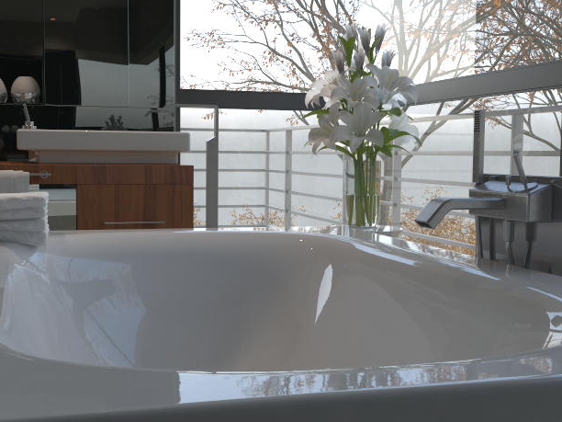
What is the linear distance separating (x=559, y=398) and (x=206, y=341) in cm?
169

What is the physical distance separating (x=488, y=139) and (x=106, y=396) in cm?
431

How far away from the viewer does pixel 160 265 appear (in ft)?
8.44

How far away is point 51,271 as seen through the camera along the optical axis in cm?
235

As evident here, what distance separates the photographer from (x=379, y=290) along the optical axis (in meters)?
2.18

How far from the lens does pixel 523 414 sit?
3.09 ft

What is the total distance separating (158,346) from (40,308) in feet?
1.40

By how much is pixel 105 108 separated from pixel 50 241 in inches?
64.3

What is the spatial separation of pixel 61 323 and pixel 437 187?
11.7 feet

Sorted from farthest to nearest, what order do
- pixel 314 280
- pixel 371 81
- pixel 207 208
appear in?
pixel 207 208, pixel 371 81, pixel 314 280

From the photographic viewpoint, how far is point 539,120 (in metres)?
4.42

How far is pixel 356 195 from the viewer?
3097mm

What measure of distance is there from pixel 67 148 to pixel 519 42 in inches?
488

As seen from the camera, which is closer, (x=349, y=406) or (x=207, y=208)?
(x=349, y=406)

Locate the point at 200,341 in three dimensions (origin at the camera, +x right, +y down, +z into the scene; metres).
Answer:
(-0.25, 0.41, 2.54)

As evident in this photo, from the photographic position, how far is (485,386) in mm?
924

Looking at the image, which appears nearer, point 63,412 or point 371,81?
point 63,412

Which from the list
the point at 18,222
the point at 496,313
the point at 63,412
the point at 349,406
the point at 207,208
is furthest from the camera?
the point at 207,208

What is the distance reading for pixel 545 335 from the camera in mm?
1468

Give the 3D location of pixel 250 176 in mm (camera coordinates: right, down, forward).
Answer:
(-256, -282, 6755)

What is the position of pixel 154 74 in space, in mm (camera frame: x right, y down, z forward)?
(-622, -673, 4005)

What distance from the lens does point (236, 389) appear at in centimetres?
89

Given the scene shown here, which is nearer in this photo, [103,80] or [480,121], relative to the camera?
[480,121]
